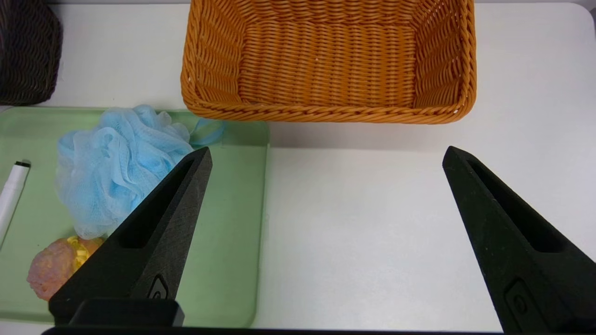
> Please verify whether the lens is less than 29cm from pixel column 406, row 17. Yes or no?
no
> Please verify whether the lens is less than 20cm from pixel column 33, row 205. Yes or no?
no
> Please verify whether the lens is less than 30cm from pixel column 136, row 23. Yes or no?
no
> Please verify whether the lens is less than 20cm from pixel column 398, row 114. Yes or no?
no
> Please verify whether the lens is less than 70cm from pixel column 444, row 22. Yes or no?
yes
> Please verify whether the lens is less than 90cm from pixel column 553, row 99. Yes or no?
yes
